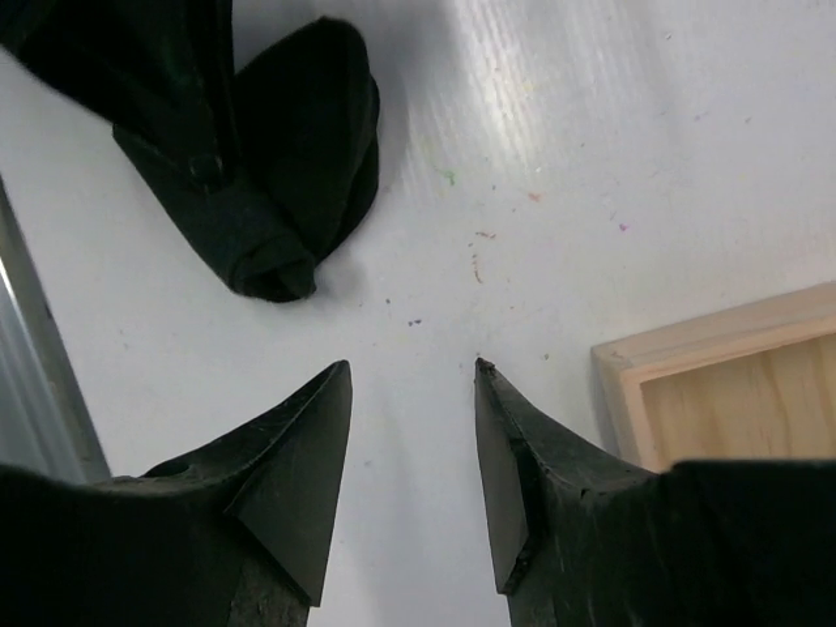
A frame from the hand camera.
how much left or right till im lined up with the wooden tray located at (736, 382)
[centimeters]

About 14.2 cm right, I think.

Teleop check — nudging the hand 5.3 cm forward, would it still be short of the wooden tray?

No.

